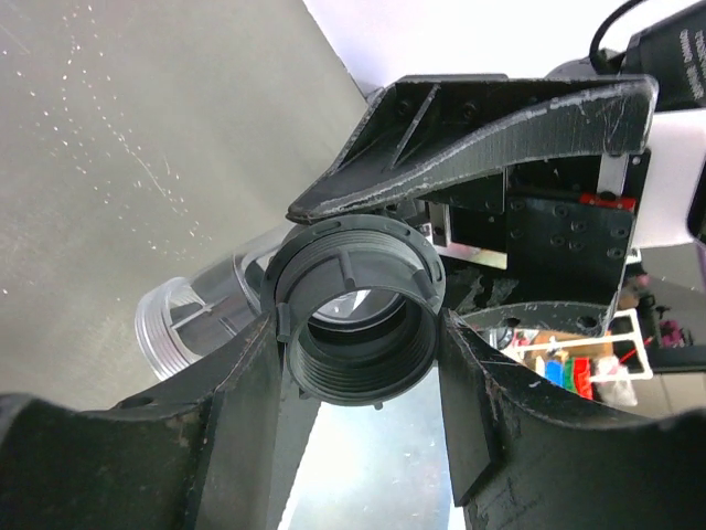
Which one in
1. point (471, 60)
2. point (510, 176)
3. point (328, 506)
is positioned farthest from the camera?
point (471, 60)

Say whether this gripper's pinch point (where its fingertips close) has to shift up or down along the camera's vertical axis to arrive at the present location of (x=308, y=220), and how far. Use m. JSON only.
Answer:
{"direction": "up", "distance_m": 0.035}

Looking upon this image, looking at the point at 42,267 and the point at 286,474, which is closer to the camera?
the point at 42,267

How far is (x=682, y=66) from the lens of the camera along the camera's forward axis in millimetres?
187

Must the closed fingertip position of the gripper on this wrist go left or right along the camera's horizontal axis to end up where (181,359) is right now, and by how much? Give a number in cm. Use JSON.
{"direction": "left", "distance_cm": 7.1}

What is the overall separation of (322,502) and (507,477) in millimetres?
458

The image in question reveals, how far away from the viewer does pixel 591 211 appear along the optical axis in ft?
0.561

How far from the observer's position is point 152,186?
0.383 m

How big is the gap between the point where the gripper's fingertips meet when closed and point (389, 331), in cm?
2.1

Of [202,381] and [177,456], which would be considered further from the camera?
[202,381]

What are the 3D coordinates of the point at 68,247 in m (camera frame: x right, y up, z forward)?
(-0.217, 0.013, 0.319)

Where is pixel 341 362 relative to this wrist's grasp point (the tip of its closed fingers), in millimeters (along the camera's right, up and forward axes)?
(-7, -16, 9)

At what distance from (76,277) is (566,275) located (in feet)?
1.083

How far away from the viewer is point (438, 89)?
6.78 inches

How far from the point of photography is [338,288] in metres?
0.129

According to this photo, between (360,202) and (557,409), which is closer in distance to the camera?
(557,409)

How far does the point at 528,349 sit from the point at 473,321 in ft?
10.615

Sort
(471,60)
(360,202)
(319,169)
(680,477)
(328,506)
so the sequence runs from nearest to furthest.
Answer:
(680,477) < (360,202) < (328,506) < (319,169) < (471,60)

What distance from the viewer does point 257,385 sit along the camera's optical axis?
10.5cm

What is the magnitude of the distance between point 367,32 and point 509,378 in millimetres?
705

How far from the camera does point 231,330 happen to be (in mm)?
166

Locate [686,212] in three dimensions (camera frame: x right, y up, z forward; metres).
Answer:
(0.126, 0.020, 0.164)

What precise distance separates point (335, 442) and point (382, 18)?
606 mm

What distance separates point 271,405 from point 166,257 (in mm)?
303

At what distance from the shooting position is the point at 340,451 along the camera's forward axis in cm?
50.6

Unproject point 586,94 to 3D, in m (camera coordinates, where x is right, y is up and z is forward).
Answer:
(0.073, 0.055, 0.137)

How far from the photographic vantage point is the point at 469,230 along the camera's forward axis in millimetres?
230
